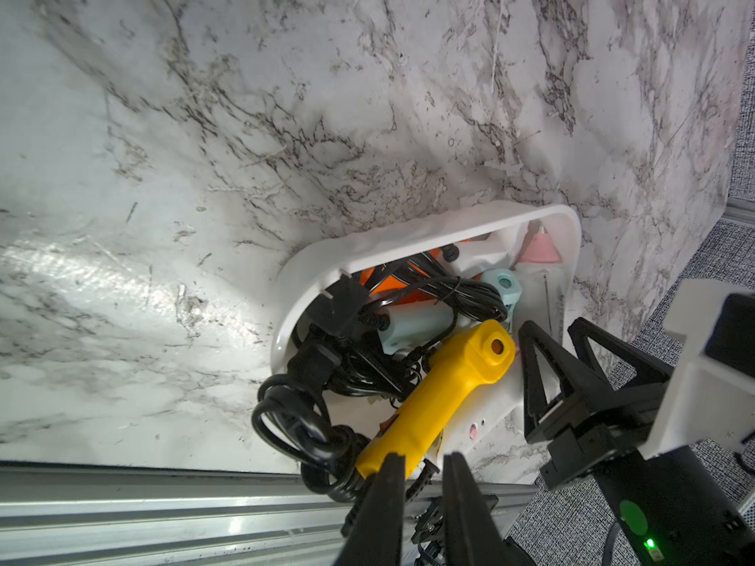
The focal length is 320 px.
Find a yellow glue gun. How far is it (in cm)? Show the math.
Position in the image: (473, 360)
Edges: (364, 477), (502, 328)
Size in pixels = sqrt((502 - 364)^2 + (477 - 328)^2) = 203 px
Physical size: about 10.0 cm
Depth = focal length * physical size / size in pixels = 320 * 10.0 / 203 = 15.8 cm
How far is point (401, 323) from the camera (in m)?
0.18
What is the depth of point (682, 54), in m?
0.34
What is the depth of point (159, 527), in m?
0.22
